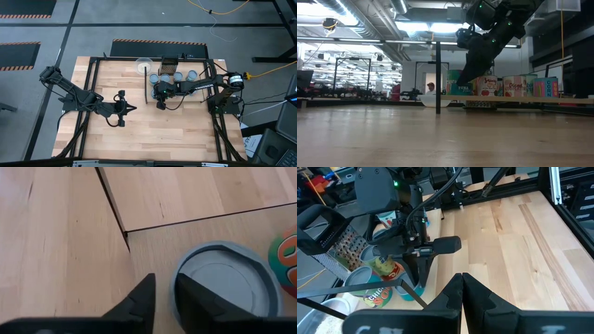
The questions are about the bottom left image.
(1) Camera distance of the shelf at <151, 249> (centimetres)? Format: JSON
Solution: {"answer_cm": 13.3}
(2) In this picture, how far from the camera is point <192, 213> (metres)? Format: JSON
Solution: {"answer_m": 0.194}
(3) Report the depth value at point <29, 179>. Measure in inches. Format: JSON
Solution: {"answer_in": 9.0}
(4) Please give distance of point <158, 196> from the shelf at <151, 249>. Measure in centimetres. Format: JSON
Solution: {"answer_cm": 10.1}
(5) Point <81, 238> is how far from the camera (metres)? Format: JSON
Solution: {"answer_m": 0.192}
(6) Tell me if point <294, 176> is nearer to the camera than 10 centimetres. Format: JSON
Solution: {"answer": false}
